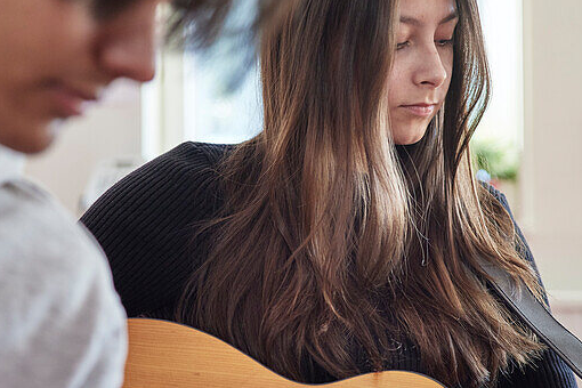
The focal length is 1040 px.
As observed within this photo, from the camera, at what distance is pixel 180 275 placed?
1.42 meters

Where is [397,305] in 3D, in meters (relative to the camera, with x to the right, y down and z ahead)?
(0.15, 0.16, 1.45)

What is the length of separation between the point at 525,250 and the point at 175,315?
22.9 inches

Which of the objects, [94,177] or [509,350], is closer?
[509,350]

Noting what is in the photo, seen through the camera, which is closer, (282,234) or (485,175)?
(282,234)

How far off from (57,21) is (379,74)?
93 centimetres

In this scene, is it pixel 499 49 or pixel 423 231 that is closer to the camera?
pixel 423 231

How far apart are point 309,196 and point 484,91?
33cm

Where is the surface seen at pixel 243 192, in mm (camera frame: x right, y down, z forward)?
(-67, -3, 1475)

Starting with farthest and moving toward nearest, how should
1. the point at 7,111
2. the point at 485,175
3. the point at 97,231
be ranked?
1. the point at 485,175
2. the point at 97,231
3. the point at 7,111

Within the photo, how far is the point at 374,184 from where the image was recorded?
145 cm

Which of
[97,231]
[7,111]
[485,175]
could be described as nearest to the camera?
[7,111]

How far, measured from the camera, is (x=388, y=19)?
146cm

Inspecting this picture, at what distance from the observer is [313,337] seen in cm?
136

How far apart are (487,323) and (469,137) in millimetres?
287

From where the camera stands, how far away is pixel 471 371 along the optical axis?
1432mm

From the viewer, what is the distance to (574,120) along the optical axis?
2.88 meters

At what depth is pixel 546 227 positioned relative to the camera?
2916 millimetres

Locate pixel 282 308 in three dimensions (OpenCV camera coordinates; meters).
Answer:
(-0.01, 0.15, 1.37)

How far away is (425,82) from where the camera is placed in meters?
1.46

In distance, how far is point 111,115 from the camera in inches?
127

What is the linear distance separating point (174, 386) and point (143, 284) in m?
0.17

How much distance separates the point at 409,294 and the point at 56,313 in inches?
34.8
